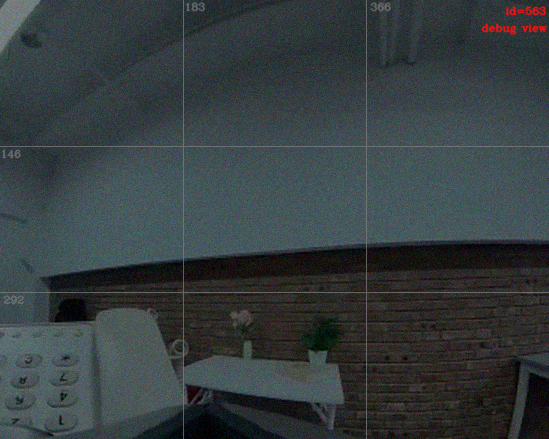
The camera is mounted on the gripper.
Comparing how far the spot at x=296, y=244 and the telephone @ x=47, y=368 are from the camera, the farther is the spot at x=296, y=244.
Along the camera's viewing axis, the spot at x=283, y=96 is 1.79 meters out.
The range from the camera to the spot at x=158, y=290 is 1.63 meters.
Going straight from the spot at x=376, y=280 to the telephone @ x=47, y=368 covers 1.49 meters.
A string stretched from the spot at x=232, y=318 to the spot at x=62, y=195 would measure 2.58 meters.
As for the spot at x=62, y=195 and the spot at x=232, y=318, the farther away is the spot at x=62, y=195.
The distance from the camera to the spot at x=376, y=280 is 1.36 meters.
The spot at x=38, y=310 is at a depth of 1.76 meters.
